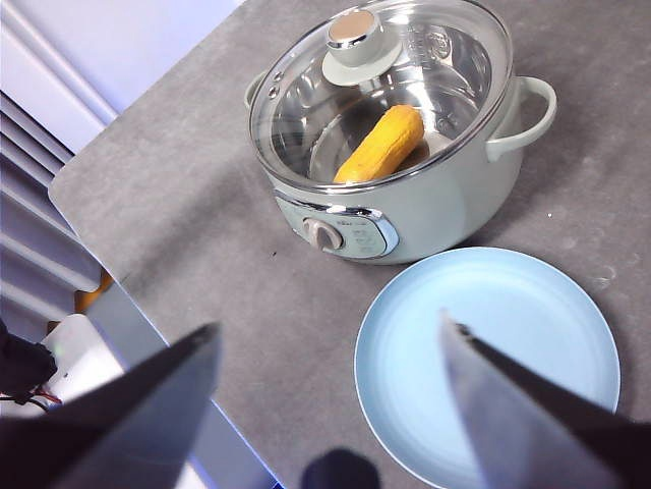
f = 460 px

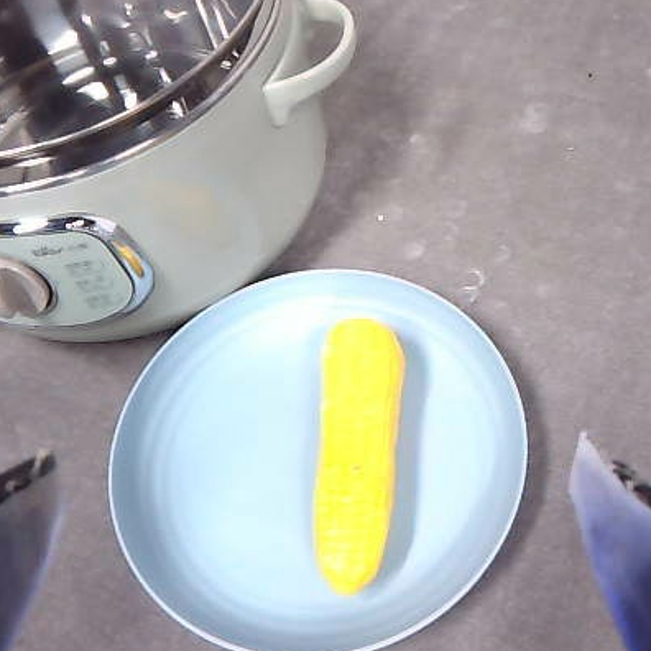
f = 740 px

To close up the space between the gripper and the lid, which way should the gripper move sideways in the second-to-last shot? right
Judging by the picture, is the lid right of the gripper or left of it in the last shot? left
